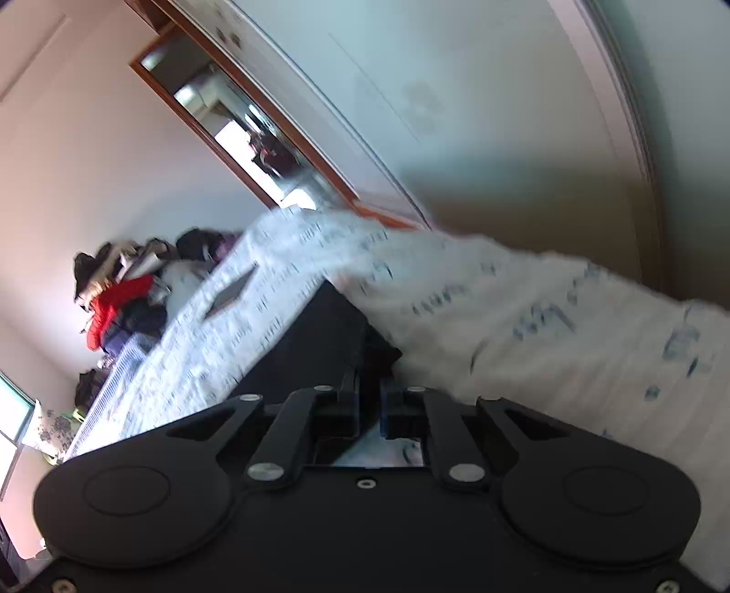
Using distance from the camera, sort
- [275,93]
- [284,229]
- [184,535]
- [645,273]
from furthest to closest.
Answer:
[275,93], [284,229], [645,273], [184,535]

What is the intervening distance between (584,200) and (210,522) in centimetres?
47.1

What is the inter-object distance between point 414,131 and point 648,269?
0.47 meters

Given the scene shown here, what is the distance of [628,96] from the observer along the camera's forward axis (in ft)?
0.66

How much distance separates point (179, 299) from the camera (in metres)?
1.95

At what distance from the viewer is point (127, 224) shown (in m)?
2.09

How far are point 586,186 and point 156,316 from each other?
87.72 inches

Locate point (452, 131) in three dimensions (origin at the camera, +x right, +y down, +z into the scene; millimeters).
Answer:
(134, -265, 491)

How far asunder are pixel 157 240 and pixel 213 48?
1569 mm

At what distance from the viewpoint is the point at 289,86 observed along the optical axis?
36.57 inches

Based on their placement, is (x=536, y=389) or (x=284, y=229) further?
(x=284, y=229)

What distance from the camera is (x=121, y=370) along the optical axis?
3.658ft

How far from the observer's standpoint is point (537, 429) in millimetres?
70

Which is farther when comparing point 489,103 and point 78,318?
point 78,318

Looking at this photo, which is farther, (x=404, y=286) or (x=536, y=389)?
(x=404, y=286)

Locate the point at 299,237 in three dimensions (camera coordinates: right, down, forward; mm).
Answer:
(-88, -75, 421)

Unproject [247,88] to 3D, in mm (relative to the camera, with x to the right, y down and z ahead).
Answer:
(-552, -944, 1266)

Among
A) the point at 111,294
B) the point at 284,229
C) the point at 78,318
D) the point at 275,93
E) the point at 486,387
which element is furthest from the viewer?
the point at 78,318

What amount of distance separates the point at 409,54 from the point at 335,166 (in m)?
1.13

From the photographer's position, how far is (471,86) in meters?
0.37

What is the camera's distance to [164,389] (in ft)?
1.48

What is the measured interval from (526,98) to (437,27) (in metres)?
0.14

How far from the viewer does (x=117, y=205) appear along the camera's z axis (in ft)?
6.60
